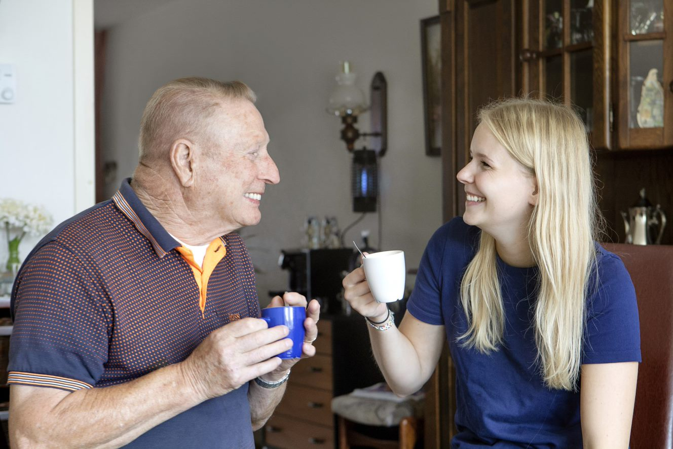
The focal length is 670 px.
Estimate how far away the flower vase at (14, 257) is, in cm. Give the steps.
Opposite edges: (17, 235), (14, 274)
Actual span ≈ 13.3 cm
Span in the image = √((17 − 14)² + (274 − 235)²) = 39 px
Distance from the camera = focal length × actual span ÷ span in the image = 670 × 13.3 ÷ 39 = 228.5 cm
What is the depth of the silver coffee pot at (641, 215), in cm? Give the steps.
Opposite edges: (643, 188), (643, 245)
Actual span ≈ 20.3 cm
Span in the image = 245 − 188 = 57 px
Distance from the camera = focal length × actual span ÷ span in the image = 670 × 20.3 ÷ 57 = 238.6 cm
